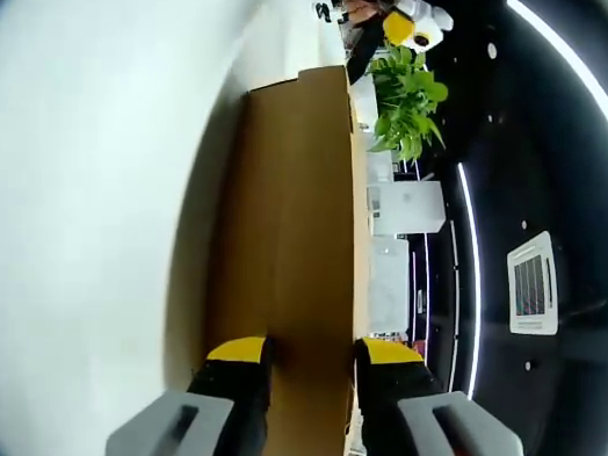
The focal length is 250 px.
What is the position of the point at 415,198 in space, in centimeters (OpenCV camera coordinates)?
(253.8, -66.1, 510.8)

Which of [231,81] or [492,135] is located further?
[492,135]

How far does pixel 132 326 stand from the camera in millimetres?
92

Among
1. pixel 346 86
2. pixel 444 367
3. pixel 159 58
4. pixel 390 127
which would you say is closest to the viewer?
pixel 159 58

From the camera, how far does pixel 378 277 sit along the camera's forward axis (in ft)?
3.625

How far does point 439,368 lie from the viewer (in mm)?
4308

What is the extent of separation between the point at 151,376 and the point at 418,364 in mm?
132

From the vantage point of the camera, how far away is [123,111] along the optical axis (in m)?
0.088

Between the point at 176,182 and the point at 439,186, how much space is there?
5853mm

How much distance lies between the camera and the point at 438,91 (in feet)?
1.686

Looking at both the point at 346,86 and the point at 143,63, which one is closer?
the point at 143,63

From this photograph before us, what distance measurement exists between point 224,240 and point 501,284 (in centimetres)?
387.2

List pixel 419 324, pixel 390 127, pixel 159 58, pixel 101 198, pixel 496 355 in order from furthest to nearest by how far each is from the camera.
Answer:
pixel 419 324
pixel 496 355
pixel 390 127
pixel 159 58
pixel 101 198

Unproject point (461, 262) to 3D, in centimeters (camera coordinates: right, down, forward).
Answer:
(331.7, 72.9, 434.9)

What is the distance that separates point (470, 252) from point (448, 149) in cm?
211.1

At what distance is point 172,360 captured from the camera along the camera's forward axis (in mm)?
113

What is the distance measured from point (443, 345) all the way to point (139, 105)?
624.2cm

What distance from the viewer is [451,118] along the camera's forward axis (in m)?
3.707

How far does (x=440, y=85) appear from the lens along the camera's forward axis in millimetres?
501

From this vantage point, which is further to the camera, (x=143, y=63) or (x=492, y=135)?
(x=492, y=135)

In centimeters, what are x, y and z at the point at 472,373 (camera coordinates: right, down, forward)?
(283.3, 242.7, 280.8)

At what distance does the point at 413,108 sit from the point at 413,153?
14.7 centimetres

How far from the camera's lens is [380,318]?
1049 mm
